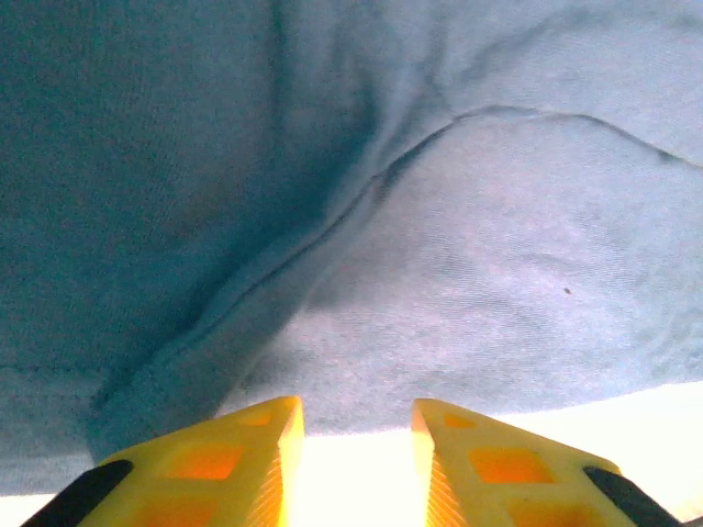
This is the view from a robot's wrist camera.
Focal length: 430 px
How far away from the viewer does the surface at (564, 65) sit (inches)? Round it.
Approx. 4 inches
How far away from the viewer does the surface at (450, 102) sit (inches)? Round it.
Approx. 4 inches
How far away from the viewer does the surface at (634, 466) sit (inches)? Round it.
Approx. 10 inches
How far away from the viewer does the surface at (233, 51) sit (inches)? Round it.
Approx. 3 inches
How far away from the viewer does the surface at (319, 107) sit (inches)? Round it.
Approx. 4 inches
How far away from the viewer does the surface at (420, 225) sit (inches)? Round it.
Approx. 4 inches
